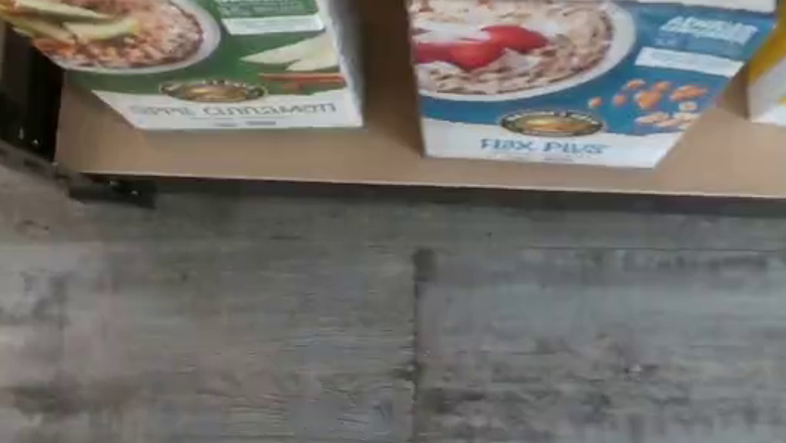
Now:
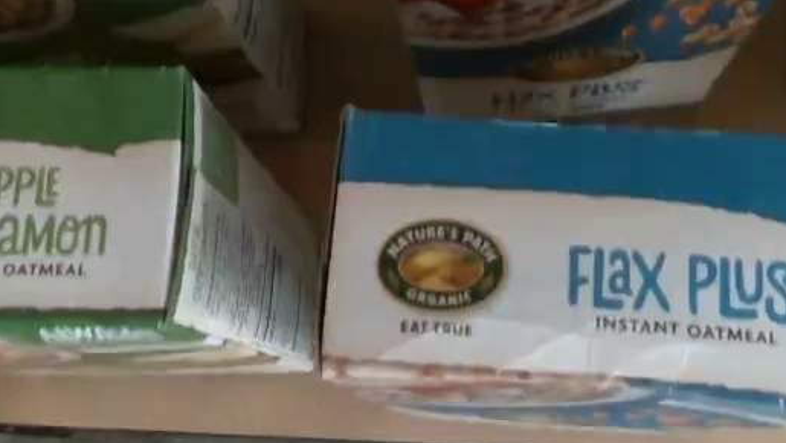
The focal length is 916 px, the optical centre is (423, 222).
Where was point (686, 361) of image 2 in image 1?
out of view
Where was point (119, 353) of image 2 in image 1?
[246, 40]
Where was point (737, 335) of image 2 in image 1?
out of view
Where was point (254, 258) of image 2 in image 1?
out of view
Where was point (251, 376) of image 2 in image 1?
[311, 134]
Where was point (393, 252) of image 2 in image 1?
out of view
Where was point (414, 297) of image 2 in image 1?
out of view
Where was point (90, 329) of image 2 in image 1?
out of view
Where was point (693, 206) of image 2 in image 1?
out of view
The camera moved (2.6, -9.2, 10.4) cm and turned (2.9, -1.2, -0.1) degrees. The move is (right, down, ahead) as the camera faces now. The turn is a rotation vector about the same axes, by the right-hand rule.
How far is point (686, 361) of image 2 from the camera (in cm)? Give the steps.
In image 1: out of view, so can't triangulate
Estimated depth ≈ 20.4 cm
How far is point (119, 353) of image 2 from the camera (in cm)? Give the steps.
In image 1: (246, 40)
Lens distortion: small
Without the rotation = (246, 40) rotated by (-2.9, 1.2, 0.1) degrees = (268, 88)
Parallax in y = 88 − 353 = -265 px
Pixels from centre = 88 − 222 = -134 px
Depth = (focal length × move down − pixels from centre × move ahead) / parallax = (916 × (-9.2) − (-134) × 10.4) / (-265) = (-8427.2 − (-1393.6)) / (-265) = -7033.6 / (-265) = 26.5 cm
